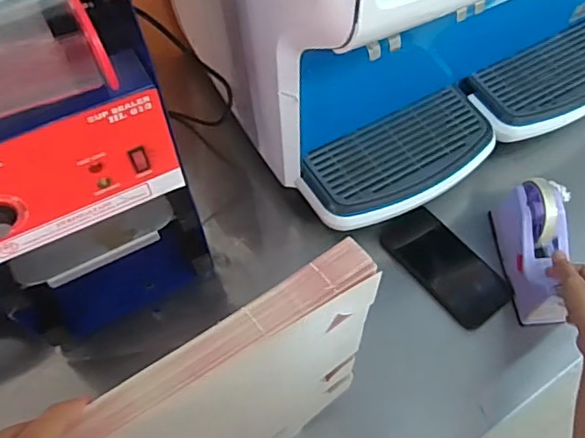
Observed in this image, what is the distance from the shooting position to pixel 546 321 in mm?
658

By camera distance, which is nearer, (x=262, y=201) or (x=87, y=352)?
(x=87, y=352)

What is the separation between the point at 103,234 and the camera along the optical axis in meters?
0.562

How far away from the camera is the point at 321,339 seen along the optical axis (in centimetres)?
55.0

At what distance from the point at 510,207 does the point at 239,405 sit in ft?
1.330

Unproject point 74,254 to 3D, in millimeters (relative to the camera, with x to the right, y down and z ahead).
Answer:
(-213, 35, 558)

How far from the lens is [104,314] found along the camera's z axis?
67.1 centimetres

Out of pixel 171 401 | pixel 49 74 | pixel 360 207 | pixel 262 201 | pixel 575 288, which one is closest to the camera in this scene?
pixel 49 74

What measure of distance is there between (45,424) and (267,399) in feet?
0.965

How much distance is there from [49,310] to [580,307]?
566 millimetres

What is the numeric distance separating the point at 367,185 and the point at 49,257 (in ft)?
1.164

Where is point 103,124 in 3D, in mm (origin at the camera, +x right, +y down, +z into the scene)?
(-140, -70, 424)

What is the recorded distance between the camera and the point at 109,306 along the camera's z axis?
0.671m

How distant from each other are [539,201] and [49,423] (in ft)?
1.855

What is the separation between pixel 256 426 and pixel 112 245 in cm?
22.8

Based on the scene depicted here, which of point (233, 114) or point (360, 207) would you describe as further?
point (233, 114)

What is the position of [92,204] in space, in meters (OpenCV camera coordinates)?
(-0.170, -0.012, 0.485)

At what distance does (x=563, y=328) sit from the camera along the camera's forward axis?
651 mm

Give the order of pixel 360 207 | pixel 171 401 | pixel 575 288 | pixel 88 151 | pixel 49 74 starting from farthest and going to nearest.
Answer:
pixel 360 207
pixel 575 288
pixel 171 401
pixel 88 151
pixel 49 74

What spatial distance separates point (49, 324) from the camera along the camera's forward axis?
2.093ft

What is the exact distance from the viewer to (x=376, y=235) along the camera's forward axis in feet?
2.396

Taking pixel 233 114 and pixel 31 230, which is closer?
pixel 31 230

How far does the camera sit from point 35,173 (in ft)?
1.420
